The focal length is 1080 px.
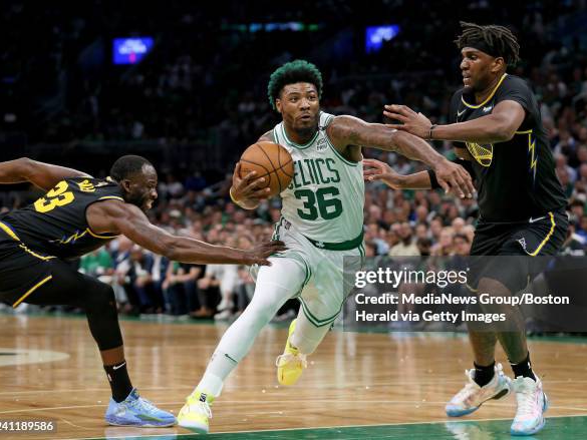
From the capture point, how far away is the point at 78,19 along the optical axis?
1346 inches

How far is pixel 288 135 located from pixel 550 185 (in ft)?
5.78

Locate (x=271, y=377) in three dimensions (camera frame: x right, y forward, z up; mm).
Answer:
(-205, 9968, -1460)

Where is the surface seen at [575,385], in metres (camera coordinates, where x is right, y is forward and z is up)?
(2.47, 9.45, -1.45)

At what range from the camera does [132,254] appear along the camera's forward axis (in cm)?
2036

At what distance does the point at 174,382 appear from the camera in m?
9.60

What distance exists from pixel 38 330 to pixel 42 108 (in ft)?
52.7

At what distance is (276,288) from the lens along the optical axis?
22.1 feet

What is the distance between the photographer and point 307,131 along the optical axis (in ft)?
23.4

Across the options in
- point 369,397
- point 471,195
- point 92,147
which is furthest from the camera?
point 92,147

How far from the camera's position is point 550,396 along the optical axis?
8683 mm

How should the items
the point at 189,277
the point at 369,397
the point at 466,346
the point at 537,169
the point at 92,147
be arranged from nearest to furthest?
the point at 537,169, the point at 369,397, the point at 466,346, the point at 189,277, the point at 92,147

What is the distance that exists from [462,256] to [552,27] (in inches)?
439

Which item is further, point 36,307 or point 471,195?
point 36,307

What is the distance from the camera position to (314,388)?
9157mm

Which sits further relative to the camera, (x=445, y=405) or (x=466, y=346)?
(x=466, y=346)

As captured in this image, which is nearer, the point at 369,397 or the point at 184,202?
the point at 369,397

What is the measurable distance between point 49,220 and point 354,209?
2017 mm

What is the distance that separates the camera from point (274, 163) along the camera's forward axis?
22.5ft

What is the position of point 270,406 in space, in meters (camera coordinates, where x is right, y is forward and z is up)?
(-0.17, 7.98, -1.39)

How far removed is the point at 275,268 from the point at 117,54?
27486 millimetres

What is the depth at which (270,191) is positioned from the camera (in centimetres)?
683

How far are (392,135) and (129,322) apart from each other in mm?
12796
